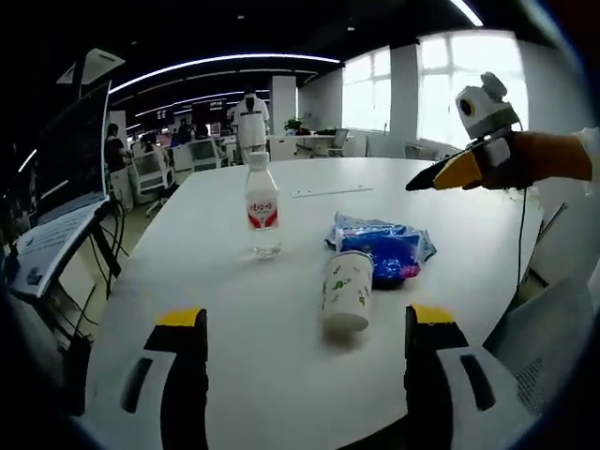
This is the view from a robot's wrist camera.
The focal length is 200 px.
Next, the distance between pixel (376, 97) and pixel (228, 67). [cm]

Just about 368.4 cm.

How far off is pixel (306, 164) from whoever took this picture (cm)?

The camera is 101.7 cm from pixel (306, 164).

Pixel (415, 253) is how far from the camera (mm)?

Somewhere near 273 mm.

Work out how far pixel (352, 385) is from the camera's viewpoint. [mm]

It's roughly 148 mm from the lens.

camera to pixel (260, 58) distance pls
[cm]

Maybe 354.2 cm.

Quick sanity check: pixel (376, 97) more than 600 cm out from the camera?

no

